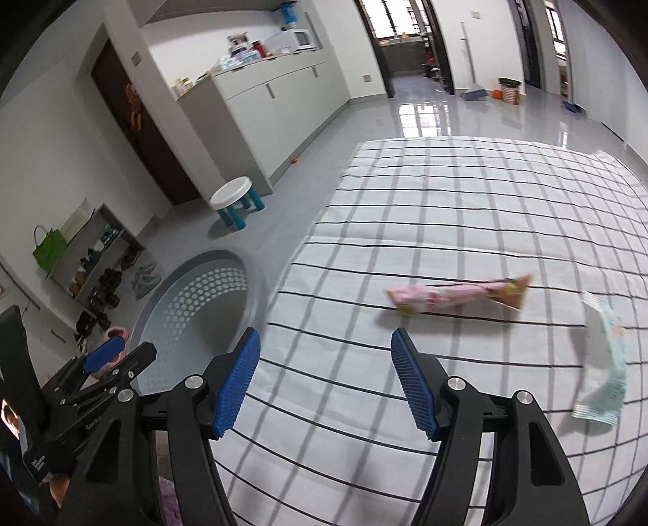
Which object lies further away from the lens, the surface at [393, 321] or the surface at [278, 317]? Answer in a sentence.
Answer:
The surface at [278, 317] is further away.
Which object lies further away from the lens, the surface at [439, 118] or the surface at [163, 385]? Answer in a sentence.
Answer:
The surface at [439, 118] is further away.
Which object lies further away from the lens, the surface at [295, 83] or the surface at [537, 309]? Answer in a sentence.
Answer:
The surface at [295, 83] is further away.
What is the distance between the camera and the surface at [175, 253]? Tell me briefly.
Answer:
57.6 inches from the camera.
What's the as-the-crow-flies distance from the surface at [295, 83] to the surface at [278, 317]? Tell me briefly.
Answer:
Roughly 78.3 inches in a straight line.
